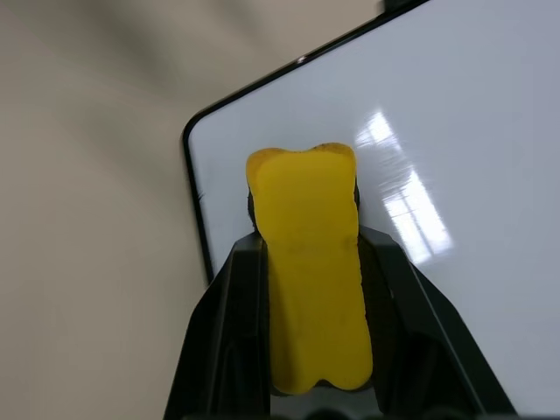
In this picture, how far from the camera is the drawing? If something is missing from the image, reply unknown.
unknown
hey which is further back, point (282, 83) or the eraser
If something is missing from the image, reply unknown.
point (282, 83)
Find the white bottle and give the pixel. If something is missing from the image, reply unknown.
unknown
